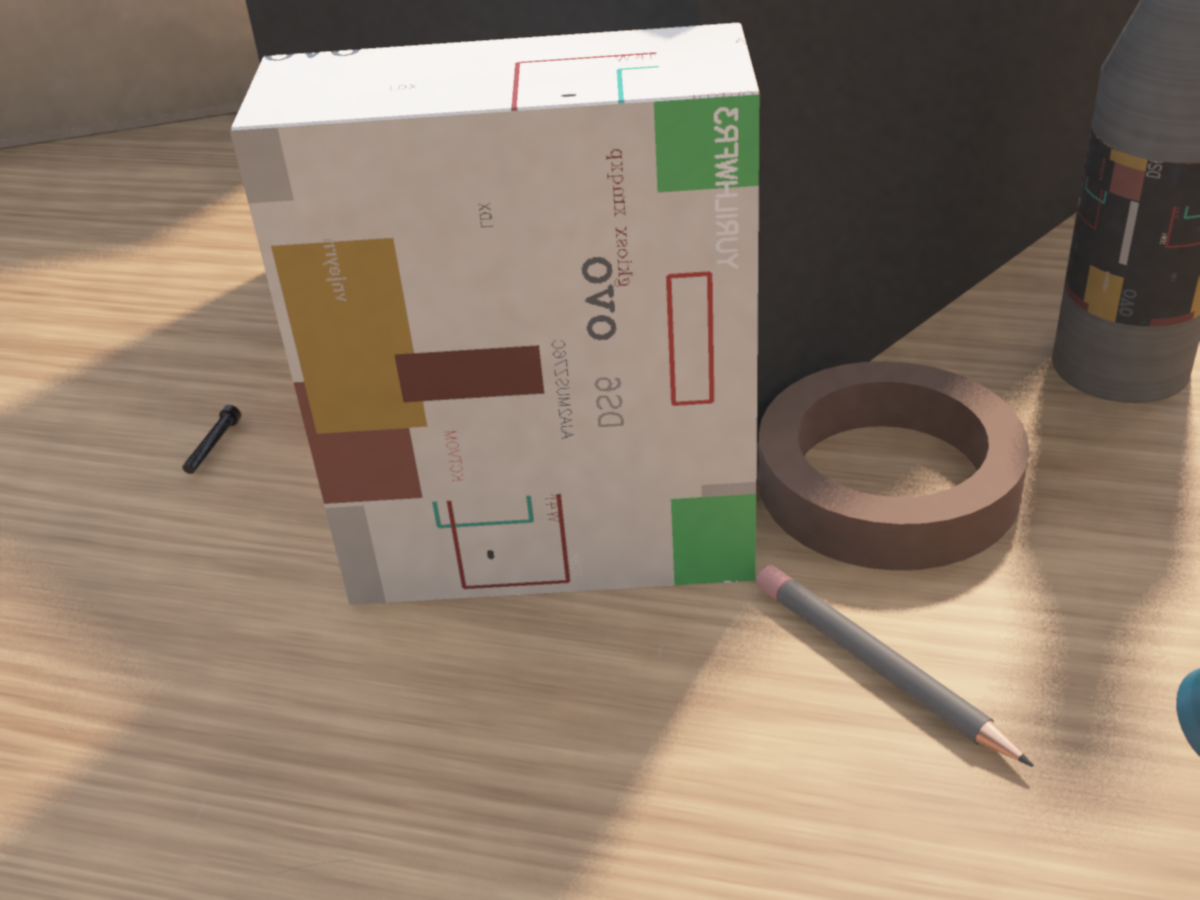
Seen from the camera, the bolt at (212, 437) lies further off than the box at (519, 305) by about 16.4 cm.
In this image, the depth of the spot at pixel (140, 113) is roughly 88.3 cm.
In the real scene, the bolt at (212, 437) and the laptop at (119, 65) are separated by 36.5 cm, point to point.
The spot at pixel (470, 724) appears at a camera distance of 47.2 cm.
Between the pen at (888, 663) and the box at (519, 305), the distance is 17.8 cm.
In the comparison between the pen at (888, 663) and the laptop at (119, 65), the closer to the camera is the pen.
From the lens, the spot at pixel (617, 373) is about 45.7 cm away.
